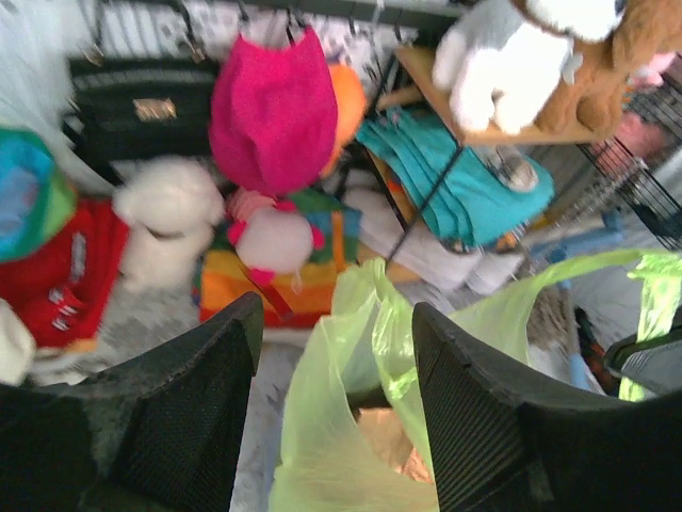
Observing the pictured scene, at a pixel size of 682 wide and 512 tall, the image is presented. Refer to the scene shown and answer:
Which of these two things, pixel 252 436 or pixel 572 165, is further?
pixel 572 165

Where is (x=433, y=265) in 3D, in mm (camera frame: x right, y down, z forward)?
(172, 4, 769)

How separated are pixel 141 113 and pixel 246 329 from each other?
491 mm

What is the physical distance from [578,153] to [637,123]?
95 mm

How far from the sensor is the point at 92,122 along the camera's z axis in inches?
19.87

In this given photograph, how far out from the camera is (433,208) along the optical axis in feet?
1.978

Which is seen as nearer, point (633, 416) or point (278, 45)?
point (633, 416)

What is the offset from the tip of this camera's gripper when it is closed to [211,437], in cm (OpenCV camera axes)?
(-2.8, 2.5, -5.5)

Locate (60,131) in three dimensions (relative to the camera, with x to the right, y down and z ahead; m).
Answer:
(-0.398, -0.186, 0.580)

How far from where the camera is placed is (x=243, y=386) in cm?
12.5

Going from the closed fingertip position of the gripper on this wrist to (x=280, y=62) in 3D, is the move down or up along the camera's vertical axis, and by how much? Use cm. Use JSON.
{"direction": "up", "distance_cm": 25.1}

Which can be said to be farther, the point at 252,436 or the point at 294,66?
the point at 252,436

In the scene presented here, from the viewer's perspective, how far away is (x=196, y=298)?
67.0 centimetres

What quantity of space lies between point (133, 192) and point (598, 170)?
0.723 metres

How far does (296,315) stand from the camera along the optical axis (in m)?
0.658

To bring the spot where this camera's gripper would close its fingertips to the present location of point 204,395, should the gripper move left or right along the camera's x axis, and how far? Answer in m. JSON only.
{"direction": "left", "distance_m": 0.027}

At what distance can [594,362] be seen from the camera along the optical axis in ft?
2.804

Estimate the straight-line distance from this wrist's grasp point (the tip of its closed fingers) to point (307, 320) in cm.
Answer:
51.6

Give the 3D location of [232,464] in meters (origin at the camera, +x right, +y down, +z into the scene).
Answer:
(-0.030, 0.056, 0.114)

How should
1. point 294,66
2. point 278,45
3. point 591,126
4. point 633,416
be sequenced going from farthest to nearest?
point 591,126 → point 278,45 → point 294,66 → point 633,416

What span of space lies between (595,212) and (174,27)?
80.1 cm

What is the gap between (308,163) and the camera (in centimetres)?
59.0

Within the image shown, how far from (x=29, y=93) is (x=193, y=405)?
627 millimetres

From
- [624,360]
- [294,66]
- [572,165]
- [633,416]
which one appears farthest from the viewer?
[572,165]

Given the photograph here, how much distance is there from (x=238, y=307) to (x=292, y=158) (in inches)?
18.50

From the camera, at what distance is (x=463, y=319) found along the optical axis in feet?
1.145

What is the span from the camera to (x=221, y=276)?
2.175 feet
